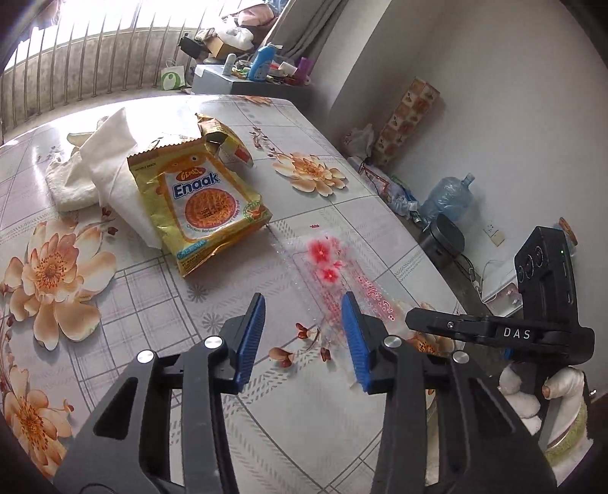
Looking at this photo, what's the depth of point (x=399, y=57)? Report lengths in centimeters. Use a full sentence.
The depth of point (x=399, y=57) is 110.2 centimeters.
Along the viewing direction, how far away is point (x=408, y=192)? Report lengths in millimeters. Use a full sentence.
From where the picture was taken, point (x=408, y=192) is about 1613 millimeters away.
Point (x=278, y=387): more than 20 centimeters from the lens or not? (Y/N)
N
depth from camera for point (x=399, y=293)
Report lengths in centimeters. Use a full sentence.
The depth of point (x=399, y=293) is 22.8 centimeters.
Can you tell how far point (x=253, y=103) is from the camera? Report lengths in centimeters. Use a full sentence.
From the viewpoint of this photo, point (x=253, y=103) is 40.4 centimeters away.
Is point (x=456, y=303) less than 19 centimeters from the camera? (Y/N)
N
